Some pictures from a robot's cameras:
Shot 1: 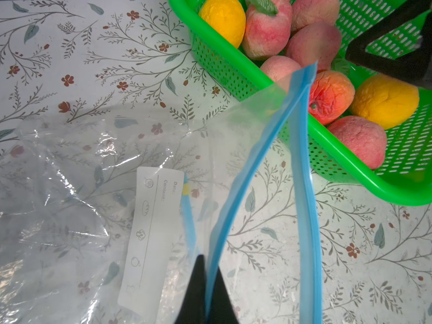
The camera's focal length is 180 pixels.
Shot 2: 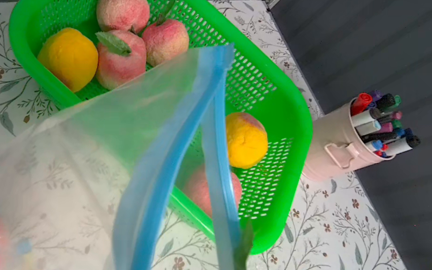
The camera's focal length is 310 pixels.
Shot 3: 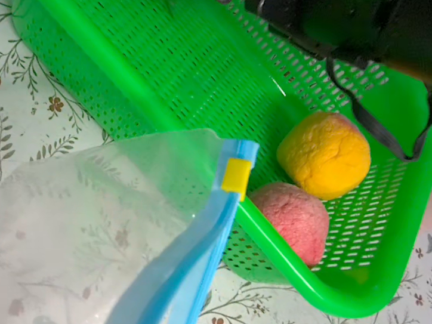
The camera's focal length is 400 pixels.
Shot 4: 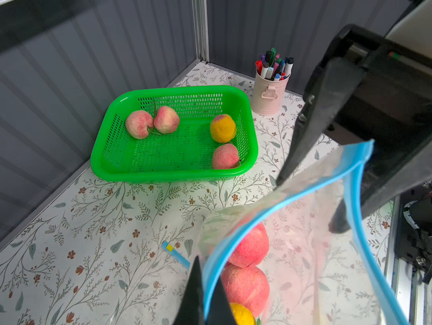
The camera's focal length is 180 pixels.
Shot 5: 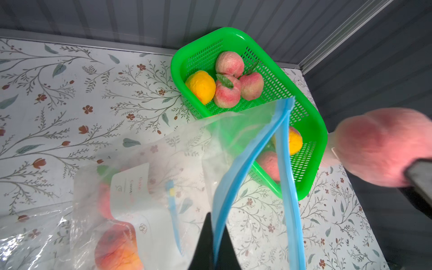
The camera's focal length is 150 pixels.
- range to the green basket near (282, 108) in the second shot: 19.6 in
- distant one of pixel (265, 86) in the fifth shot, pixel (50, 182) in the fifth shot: pixel (265, 86) in the fifth shot
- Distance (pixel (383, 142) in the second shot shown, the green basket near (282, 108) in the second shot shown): 5.5 in
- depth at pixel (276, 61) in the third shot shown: 18.0 in
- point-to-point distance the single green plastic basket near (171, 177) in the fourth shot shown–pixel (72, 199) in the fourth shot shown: 11.6 in
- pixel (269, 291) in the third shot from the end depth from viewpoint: 14.9 in
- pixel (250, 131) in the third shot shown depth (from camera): 16.6 in
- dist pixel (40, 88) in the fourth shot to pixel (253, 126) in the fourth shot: 18.1 in
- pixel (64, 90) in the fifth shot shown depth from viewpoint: 11.3 in
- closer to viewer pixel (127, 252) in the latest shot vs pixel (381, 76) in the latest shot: pixel (127, 252) in the latest shot
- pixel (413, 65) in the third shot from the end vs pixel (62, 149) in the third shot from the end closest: pixel (413, 65) in the third shot from the end
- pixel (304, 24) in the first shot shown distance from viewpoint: 10.7 in
